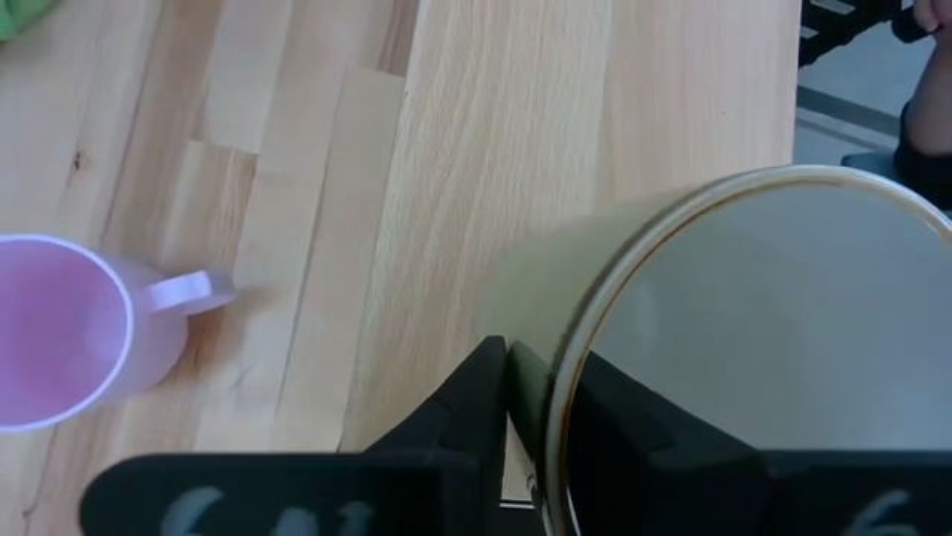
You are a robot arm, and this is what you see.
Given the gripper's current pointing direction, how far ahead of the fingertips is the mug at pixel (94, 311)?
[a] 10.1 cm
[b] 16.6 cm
b

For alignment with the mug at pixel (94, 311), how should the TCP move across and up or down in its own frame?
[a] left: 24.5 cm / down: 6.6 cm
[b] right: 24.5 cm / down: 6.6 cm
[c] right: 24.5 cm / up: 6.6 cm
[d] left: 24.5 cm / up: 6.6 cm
a

